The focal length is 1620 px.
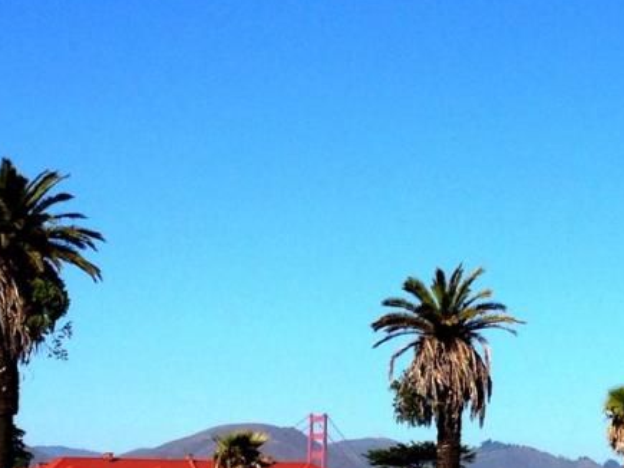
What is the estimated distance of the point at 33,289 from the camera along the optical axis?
204 ft

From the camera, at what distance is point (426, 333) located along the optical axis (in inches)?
2525

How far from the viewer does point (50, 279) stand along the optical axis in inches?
2465

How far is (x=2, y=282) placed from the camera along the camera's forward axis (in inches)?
2423

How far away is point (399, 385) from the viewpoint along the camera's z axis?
6504 cm

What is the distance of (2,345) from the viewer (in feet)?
203

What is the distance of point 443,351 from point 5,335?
1670cm

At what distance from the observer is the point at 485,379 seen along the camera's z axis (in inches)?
2538

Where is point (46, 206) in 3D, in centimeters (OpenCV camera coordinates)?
(-999, -105, 6288)

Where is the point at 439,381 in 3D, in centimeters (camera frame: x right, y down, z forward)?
(503, 581, 6371)

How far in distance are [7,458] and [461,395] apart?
56.8ft

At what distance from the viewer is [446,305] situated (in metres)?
64.2

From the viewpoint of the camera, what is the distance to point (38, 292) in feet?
203

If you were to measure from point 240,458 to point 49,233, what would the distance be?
14.7 m

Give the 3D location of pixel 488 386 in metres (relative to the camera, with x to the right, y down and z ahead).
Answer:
(7.08, 6.15, 64.70)
